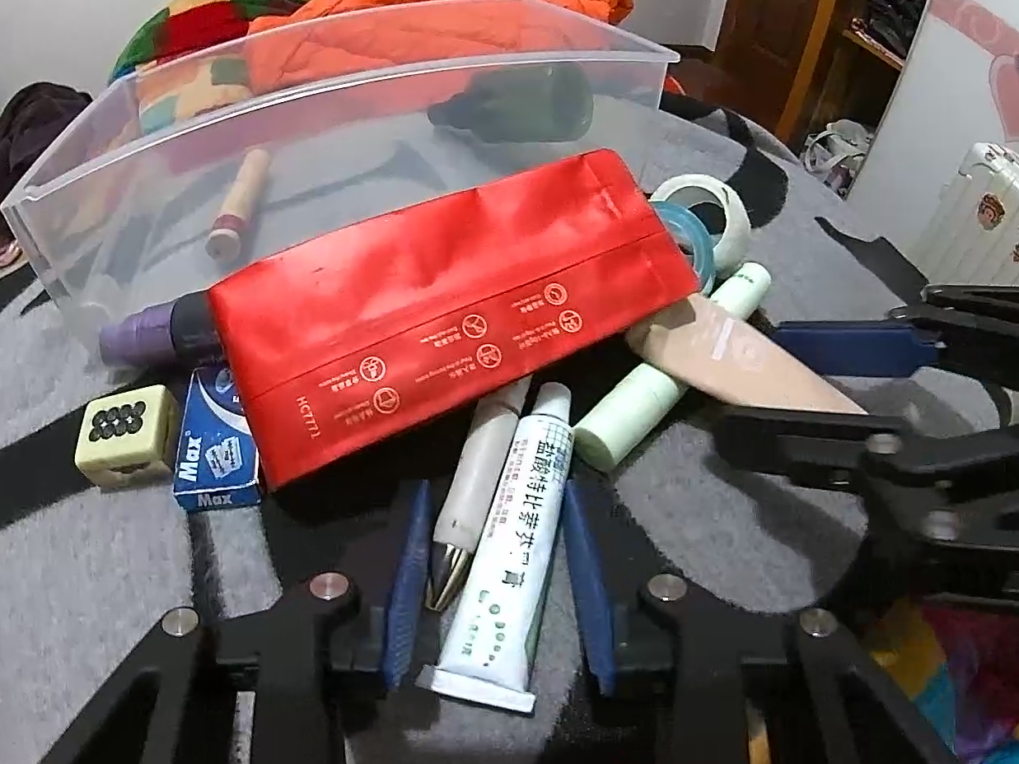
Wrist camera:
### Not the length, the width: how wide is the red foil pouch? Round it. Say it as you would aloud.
Five centimetres.

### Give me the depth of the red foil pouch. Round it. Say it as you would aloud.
Twelve centimetres.

